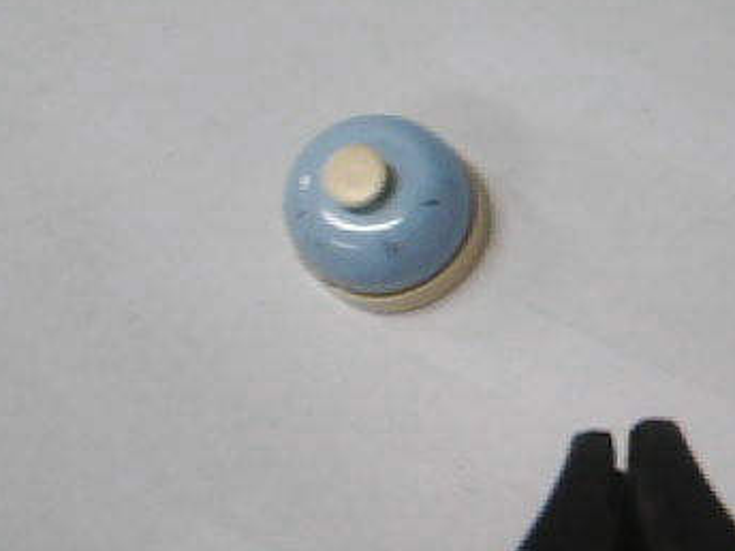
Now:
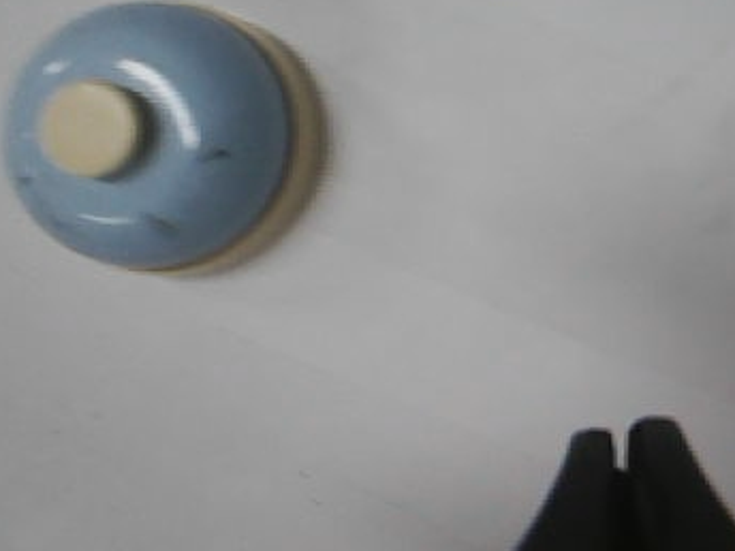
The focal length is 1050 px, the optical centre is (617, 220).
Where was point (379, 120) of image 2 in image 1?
[526, 211]
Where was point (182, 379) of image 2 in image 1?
[371, 384]
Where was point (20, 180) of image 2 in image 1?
[296, 215]
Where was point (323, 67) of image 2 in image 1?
[490, 177]
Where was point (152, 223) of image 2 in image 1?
[384, 244]
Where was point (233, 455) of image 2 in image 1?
[403, 441]
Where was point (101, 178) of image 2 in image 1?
[356, 209]
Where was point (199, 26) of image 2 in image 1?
[424, 129]
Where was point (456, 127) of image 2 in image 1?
[579, 216]
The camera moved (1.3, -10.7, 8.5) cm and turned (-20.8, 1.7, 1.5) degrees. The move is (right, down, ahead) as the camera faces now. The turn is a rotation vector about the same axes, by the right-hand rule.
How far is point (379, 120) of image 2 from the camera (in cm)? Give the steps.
In image 1: (526, 211)
Lens distortion: small
Without the rotation = (526, 211) rotated by (20.8, -1.7, -1.5) degrees = (481, -187)
Disparity in y = -187 − 120 = -307 px
Pixels from centre = -187 − 220 = -407 px
Depth = (focal length × move down − pixels from centre × move ahead) / disparity = (1050 × (-10.7) − (-407) × 8.5) / (-307) = (-11235 − (-3459.5)) / (-307) = -7775.5 / (-307) = 25.3 cm
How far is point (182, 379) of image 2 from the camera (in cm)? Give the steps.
In image 1: (371, 384)
Lens distortion: small
Without the rotation = (371, 384) rotated by (20.8, -1.7, -1.5) degrees = (335, 5)
Disparity in y = 5 − 379 = -374 px
Pixels from centre = 5 − 220 = -215 px
Depth = (focal length × move down − pixels from centre × move ahead) / disparity = (1050 × (-10.7) − (-215) × 8.5) / (-374) = (-11235 − (-1827.5)) / (-374) = -9407.5 / (-374) = 25.2 cm
